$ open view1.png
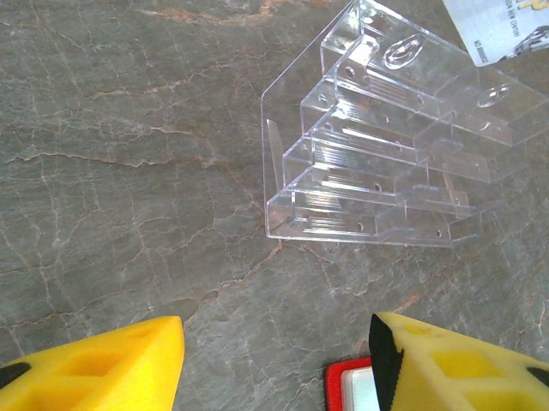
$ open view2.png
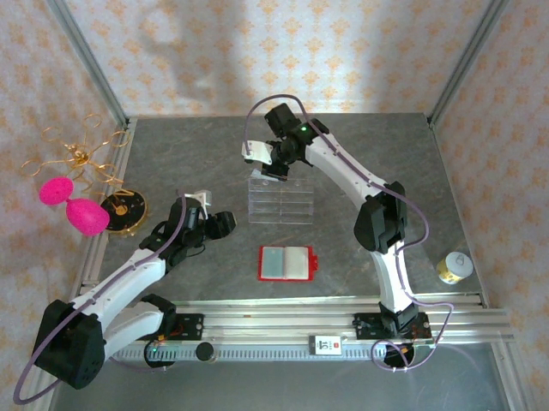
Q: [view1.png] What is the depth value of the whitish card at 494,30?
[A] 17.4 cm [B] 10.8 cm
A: [A]
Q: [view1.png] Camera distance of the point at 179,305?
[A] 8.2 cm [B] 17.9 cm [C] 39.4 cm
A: [B]
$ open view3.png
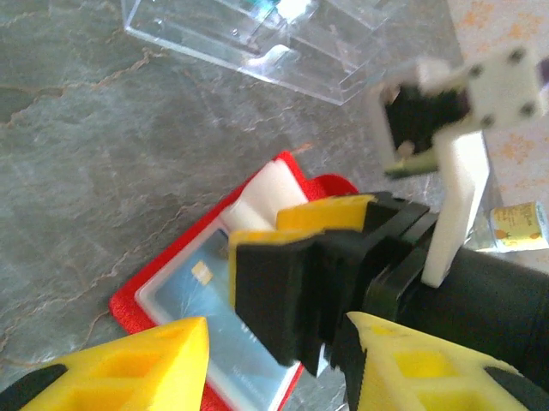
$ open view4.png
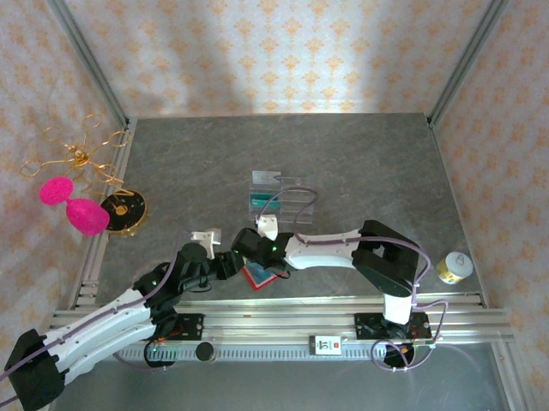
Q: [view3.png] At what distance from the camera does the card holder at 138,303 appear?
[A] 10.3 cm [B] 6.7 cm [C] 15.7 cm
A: [C]
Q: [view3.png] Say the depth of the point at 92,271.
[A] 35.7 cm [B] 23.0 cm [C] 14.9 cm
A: [C]
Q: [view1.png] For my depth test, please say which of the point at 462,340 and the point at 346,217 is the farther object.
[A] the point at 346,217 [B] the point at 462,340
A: [A]
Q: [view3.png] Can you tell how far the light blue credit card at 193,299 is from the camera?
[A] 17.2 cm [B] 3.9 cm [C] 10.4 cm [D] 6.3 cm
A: [A]
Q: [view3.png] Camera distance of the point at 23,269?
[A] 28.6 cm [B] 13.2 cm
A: [B]
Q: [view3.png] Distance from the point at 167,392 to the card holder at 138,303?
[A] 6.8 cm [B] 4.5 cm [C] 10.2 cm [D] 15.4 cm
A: [C]
